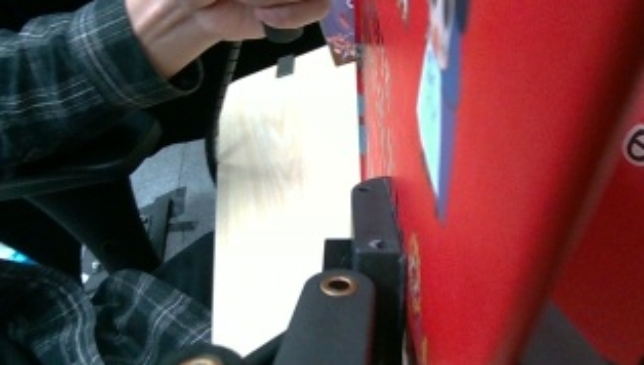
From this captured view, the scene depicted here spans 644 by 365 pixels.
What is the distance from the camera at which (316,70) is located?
0.50m

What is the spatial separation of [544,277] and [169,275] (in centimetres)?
45.2

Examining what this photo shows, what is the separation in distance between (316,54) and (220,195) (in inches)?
8.87

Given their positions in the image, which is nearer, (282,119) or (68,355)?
(68,355)

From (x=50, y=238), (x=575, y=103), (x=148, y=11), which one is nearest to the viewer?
(x=575, y=103)

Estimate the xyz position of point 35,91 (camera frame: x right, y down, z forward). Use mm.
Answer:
(-209, -67, 338)

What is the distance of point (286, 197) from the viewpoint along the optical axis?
1.205 feet

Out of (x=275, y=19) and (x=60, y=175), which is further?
(x=60, y=175)

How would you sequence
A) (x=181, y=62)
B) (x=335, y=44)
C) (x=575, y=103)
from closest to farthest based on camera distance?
(x=575, y=103) → (x=181, y=62) → (x=335, y=44)

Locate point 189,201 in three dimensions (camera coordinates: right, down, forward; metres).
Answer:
(-0.415, 0.061, 1.438)

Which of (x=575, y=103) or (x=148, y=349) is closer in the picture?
(x=575, y=103)

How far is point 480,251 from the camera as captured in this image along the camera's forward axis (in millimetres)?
43

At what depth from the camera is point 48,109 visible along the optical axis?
344mm

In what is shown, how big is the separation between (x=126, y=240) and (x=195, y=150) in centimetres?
113.8

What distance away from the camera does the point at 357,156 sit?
0.37 meters

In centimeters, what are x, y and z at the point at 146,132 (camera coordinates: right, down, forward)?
(-16.4, -4.7, 43.0)

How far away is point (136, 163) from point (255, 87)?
0.556 ft

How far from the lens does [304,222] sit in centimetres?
33.9

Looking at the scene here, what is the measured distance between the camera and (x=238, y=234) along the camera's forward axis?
0.36m

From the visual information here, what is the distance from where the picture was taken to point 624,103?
0.082ft

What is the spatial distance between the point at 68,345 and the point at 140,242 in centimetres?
18.8

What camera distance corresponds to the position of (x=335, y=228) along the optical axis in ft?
1.07

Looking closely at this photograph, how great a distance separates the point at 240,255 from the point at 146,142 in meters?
0.16
